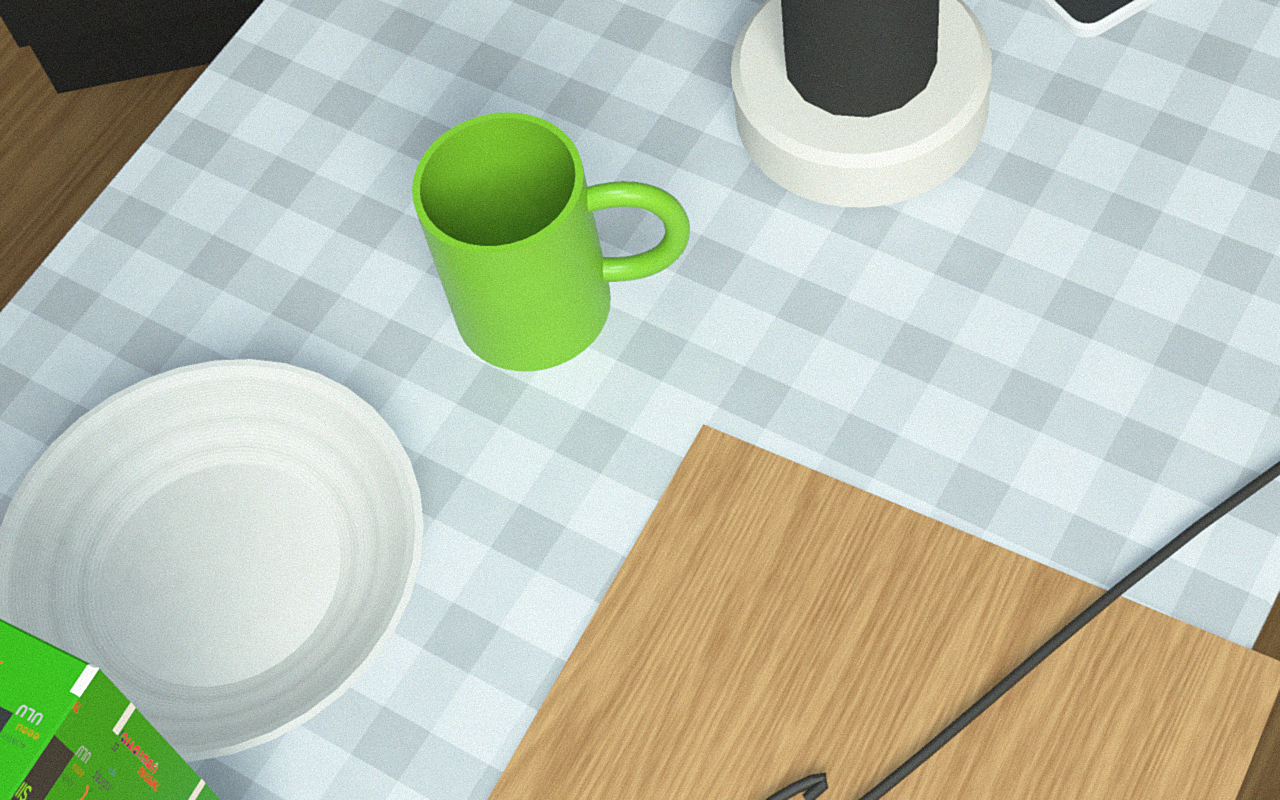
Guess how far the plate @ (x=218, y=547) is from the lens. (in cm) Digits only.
75.0
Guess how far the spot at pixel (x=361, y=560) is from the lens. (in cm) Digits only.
73.6
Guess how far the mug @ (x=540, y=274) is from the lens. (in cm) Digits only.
72.5
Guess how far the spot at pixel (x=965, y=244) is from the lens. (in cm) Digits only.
78.8
